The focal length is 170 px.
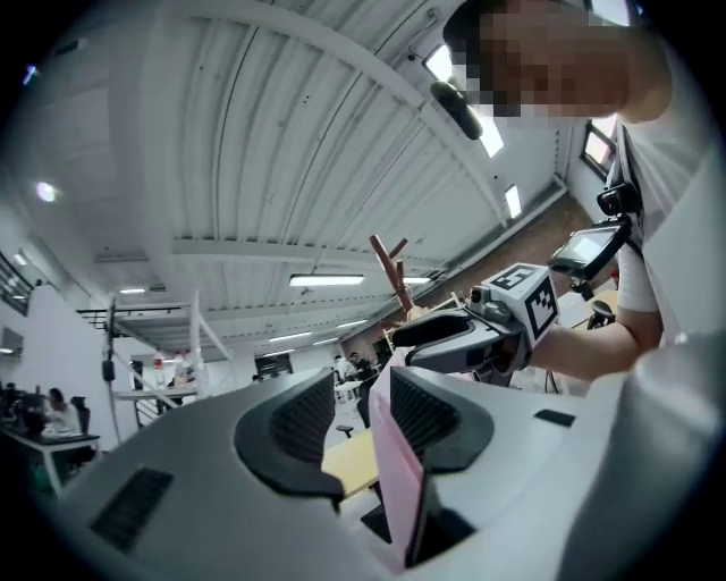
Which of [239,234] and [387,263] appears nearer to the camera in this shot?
[387,263]

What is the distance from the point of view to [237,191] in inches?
47.75

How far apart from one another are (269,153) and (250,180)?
0.30 metres

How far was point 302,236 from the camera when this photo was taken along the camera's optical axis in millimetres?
2074

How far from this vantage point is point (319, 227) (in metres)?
2.05

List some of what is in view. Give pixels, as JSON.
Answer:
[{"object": "coat rack", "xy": [390, 267]}]

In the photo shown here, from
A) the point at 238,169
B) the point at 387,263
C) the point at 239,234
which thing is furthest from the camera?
the point at 239,234

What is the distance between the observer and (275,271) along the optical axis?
8.118 feet

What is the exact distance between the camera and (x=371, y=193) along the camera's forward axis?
1.84m

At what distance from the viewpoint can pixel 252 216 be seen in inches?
59.64

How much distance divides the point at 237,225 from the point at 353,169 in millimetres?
1331

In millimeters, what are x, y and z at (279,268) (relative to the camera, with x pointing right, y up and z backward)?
(-1288, 316, -2439)

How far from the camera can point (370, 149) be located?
4.342ft

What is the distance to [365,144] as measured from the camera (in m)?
1.27

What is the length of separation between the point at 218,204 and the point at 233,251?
0.56 m

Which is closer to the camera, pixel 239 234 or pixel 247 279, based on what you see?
pixel 239 234

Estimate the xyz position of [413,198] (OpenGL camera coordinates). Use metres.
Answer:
(0.663, 1.243, -2.134)

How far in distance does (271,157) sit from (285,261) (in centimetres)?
128.5
